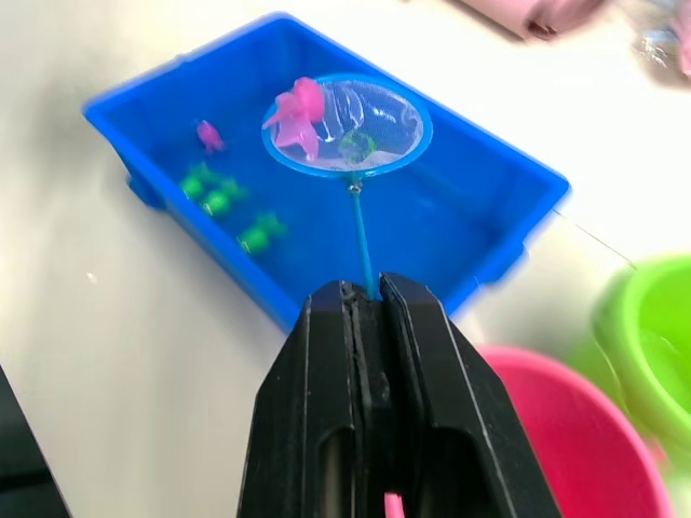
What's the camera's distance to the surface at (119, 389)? Around 28.0 cm.
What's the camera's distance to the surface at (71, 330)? Around 30.2 cm.
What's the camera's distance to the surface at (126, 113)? Around 31.4 cm.
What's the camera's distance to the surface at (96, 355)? Around 29.2 cm.
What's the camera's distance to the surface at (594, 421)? Around 19.4 cm.
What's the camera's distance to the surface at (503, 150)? Around 29.3 cm.
